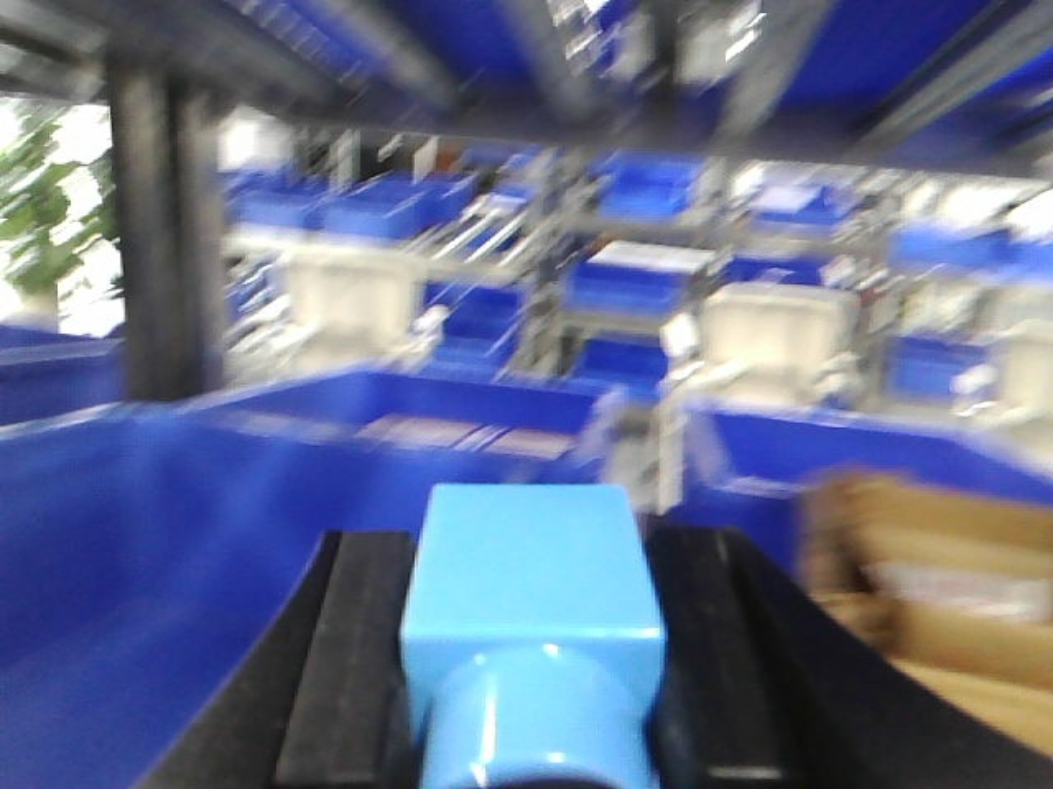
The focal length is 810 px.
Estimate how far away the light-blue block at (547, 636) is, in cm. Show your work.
Physical size ≈ 2.8 cm
Endpoints: (402, 636), (663, 636)
Size in pixels = 663 − 402 = 261 px
Distance from the camera = focal length × physical size / size in pixels = 810 × 2.8 / 261 = 8.7 cm
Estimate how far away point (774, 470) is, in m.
1.031
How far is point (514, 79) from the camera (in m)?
0.851
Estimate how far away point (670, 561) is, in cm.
10.3
